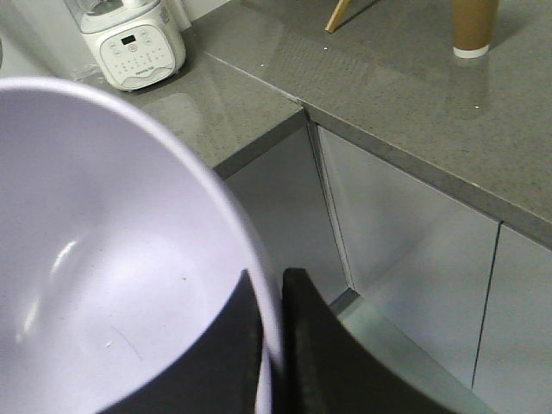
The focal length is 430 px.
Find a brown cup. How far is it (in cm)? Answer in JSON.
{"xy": [474, 16], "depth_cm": 62.1}
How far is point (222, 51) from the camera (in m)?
1.096
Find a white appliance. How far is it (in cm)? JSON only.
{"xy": [133, 38], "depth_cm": 93.8}
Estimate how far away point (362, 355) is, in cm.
7.7
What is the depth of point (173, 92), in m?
1.008
